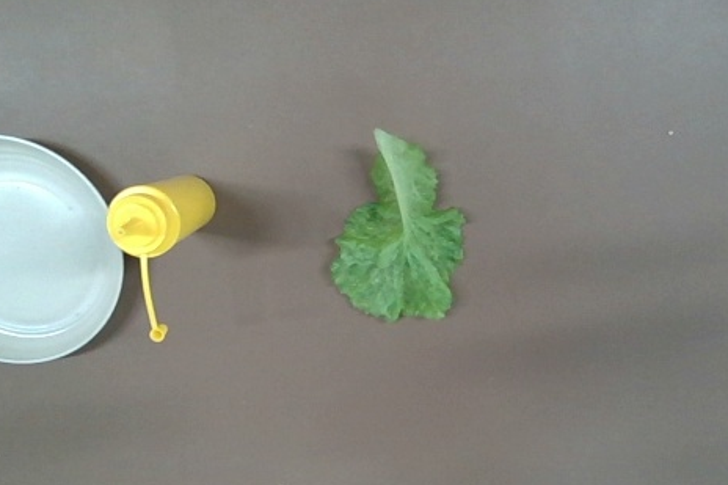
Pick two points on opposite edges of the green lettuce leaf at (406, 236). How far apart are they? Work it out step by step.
True span ≈ 13.8 cm
Endpoints: (378, 315), (431, 168)
Span in pixels = √((431 - 378)² + (315 - 168)²) = 156 px
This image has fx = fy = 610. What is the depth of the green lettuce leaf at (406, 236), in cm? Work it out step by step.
Depth = focal length × true span / span in pixels = 610 × 13.8 / 156 = 54.0 cm
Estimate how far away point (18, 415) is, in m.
0.579
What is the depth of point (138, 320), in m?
0.557
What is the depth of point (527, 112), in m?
0.517
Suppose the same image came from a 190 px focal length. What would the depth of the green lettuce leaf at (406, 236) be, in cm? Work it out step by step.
Depth = focal length × true span / span in pixels = 190 × 13.8 / 156 = 16.8 cm
